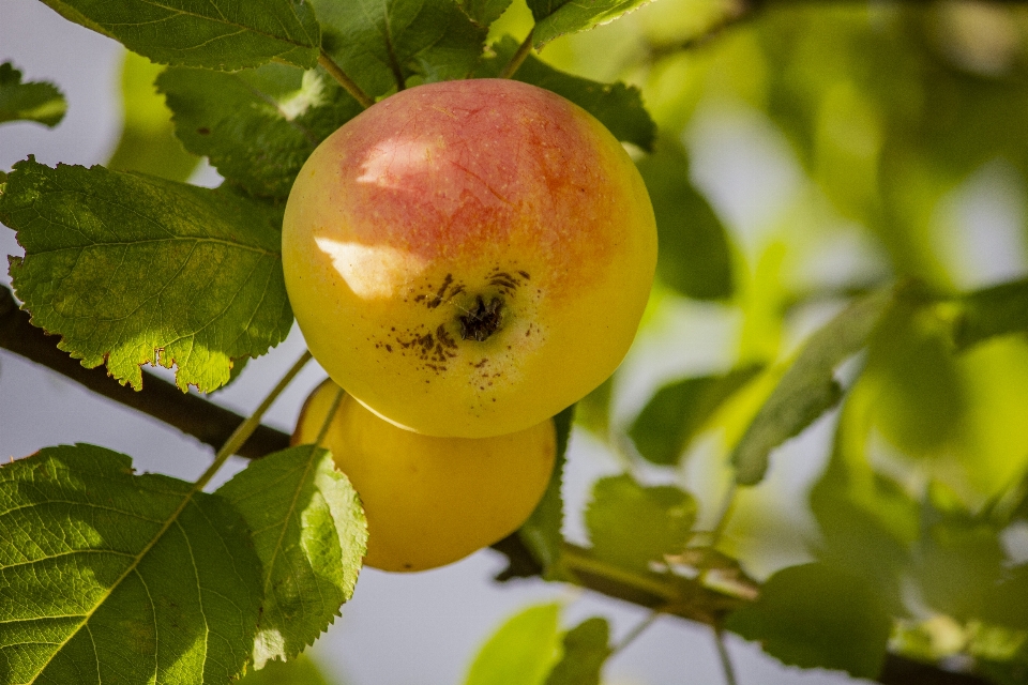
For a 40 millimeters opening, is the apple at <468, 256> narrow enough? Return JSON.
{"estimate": false}
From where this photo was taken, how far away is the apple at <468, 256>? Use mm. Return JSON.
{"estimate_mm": 262}
